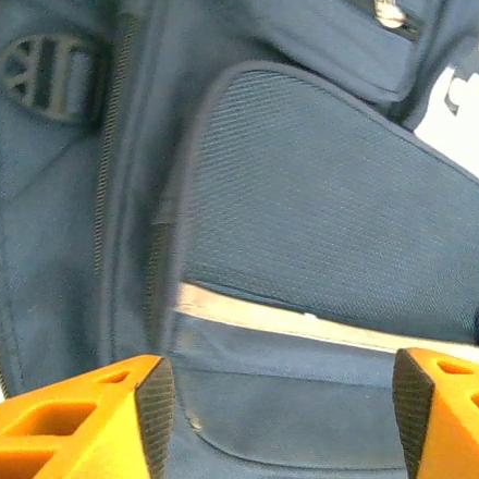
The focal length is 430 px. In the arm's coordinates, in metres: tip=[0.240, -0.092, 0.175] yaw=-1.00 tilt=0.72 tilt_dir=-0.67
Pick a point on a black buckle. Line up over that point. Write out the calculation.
Black buckle: pixel (53, 73)
Going straight down, the gripper lands at: (174, 293)
Error right in the image ≈ -0.013 m
Error up in the image ≈ 0.068 m
Image right, in the arm's axes = (cos(yaw), sin(yaw)) = (cos(-1.00), sin(-1.00)) = (0.540, -0.841)
Image up, in the arm's axes = (-sin(yaw), cos(yaw)) = (0.841, 0.540)
Move = error right * image right + error up * image up = -0.013 * (0.540, -0.841) + 0.068 * (0.841, 0.540) = (0.050, 0.048) m
Goal = tip + move = (0.240, -0.092) + (0.050, 0.048) = (0.290, -0.044) m
Length of the move = sqrt(0.050^2 + 0.048^2) = 0.069 m
Lined up before moving (within 0.02 m)? 0.069 >= 0.02, so no
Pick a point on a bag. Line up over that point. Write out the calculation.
Bag: pixel (252, 204)
Going straight down, the gripper lands at: (174, 293)
Error right in the image ≈ 0.038 m
Error up in the image ≈ 0.021 m
Image right, in the arm's axes = (cos(yaw), sin(yaw)) = (cos(-1.00), sin(-1.00)) = (0.540, -0.841)
Image up, in the arm's axes = (-sin(yaw), cos(yaw)) = (0.841, 0.540)
Move = error right * image right + error up * image up = 0.038 * (0.540, -0.841) + 0.021 * (0.841, 0.540) = (0.038, -0.021) m
Goal = tip + move = (0.240, -0.092) + (0.038, -0.021) = (0.278, -0.113) m
Length of the move = sqrt(0.038^2 + (-0.021)^2) = 0.043 m
Lined up before moving (within 0.02 m)? 0.043 >= 0.02, so no
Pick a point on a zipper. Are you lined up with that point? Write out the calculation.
Zipper: pixel (392, 15)
Going straight down, the gripper lands at: (174, 293)
Error right in the image ≈ 0.133 m
Error up in the image ≈ 0.101 m
Image right, in the arm's axes = (cos(yaw), sin(yaw)) = (cos(-1.00), sin(-1.00)) = (0.540, -0.841)
Image up, in the arm's axes = (-sin(yaw), cos(yaw)) = (0.841, 0.540)
Move = error right * image right + error up * image up = 0.133 * (0.540, -0.841) + 0.101 * (0.841, 0.540) = (0.157, -0.057) m
Goal = tip + move = (0.240, -0.092) + (0.157, -0.057) = (0.397, -0.149) m
Length of the move = sqrt(0.157^2 + (-0.057)^2) = 0.167 m
Lined up (within 0.02 m)? 0.167 >= 0.02, so no
